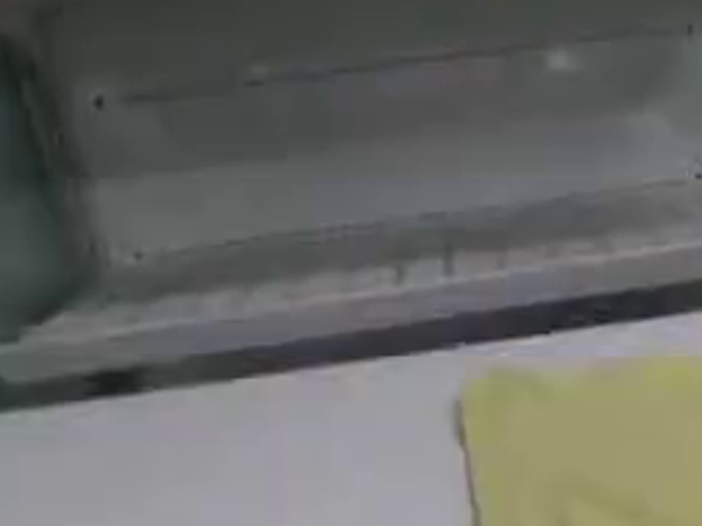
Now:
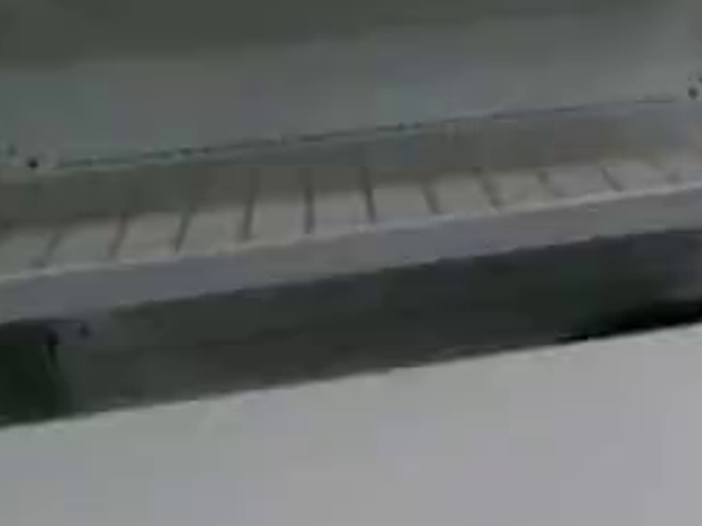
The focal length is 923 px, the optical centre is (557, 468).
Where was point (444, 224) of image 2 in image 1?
[466, 282]
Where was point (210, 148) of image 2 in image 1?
[283, 237]
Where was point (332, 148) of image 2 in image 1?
[382, 233]
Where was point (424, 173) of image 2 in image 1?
[453, 248]
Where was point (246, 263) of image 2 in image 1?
[293, 320]
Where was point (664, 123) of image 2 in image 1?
[669, 201]
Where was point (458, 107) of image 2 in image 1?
[492, 195]
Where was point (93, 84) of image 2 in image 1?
[190, 188]
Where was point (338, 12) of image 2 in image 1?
[389, 121]
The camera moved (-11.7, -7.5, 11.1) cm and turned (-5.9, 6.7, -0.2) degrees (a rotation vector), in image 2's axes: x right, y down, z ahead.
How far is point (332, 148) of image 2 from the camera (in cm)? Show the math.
Same point in image 1: (382, 233)
Lens distortion: small
Without the rotation = (382, 233) rotated by (5.9, -6.7, 0.2) degrees = (260, 119)
Disparity in x = 260 - 332 = -72 px
Pixels from centre = 260 - 557 = -297 px
Depth = (focal length × move right - pixels from centre × move ahead) / disparity = (923 × (-11.7) - (-297) × 11.1) / (-72) = (-10799.1 - (-3296.7)) / (-72) = -7502.4 / (-72) = 104.2 cm
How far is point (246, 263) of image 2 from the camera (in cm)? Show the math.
Same point in image 1: (293, 320)
Lens distortion: small
Without the rotation = (293, 320) rotated by (5.9, -6.7, 0.2) degrees = (165, 211)
Disparity in x = 165 - 246 = -81 px
Pixels from centre = 165 - 557 = -392 px
Depth = (focal length × move right - pixels from centre × move ahead) / disparity = (923 × (-11.7) - (-392) × 11.1) / (-81) = (-10799.1 - (-4351.2)) / (-81) = -6447.9 / (-81) = 79.6 cm
